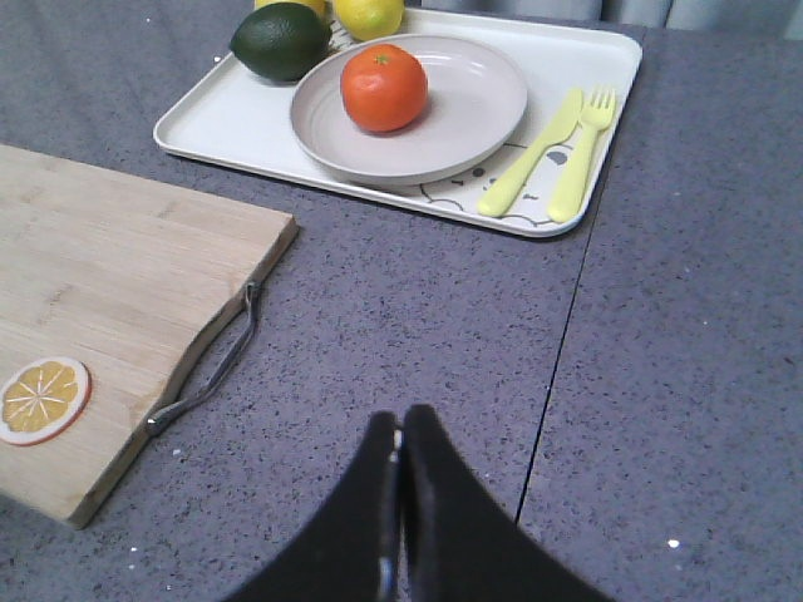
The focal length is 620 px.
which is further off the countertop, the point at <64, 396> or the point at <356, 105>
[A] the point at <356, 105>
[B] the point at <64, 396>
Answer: A
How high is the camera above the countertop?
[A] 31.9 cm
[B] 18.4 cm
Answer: A
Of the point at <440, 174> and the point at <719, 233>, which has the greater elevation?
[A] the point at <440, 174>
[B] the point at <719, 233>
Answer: A
